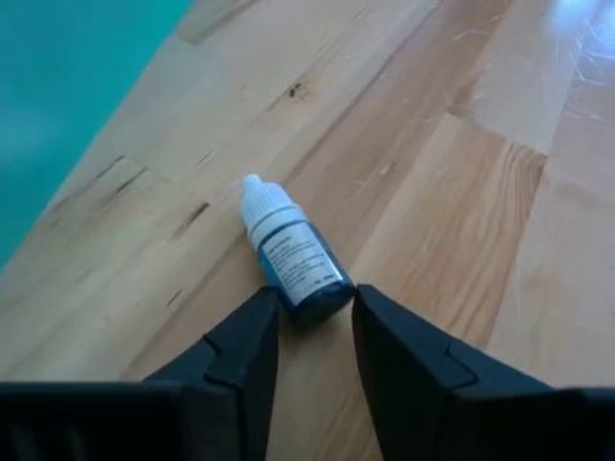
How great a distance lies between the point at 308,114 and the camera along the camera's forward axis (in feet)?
0.551

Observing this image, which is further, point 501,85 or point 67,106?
point 501,85

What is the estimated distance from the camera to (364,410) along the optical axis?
10.3 cm

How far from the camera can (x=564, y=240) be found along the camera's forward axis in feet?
0.483

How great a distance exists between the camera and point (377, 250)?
133 mm

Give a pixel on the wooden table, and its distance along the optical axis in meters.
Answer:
(483, 192), 0.155 meters

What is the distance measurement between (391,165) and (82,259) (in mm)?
109

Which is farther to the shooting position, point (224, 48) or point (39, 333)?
point (224, 48)

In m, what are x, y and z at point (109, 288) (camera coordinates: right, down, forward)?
(-0.055, 0.016, 0.112)

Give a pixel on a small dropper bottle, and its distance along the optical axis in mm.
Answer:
[294, 254], 107 mm

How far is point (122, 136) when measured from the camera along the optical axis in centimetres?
14.7

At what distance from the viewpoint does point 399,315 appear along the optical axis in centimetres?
8.7

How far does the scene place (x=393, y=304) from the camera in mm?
94

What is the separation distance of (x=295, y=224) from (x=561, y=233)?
98 millimetres

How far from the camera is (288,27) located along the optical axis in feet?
0.675

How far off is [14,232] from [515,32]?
0.255 metres

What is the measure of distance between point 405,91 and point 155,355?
14.9 cm

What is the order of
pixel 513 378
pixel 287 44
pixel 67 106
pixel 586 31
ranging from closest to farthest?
1. pixel 513 378
2. pixel 67 106
3. pixel 287 44
4. pixel 586 31

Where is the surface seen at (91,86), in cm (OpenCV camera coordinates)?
(-7.2, -4.8, 13.3)
